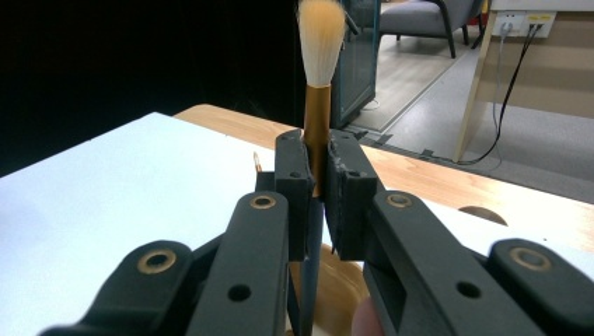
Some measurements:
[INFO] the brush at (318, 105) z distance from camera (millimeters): 99
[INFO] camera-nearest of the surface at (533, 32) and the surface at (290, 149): surface at (290, 149)
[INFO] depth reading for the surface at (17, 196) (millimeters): 379
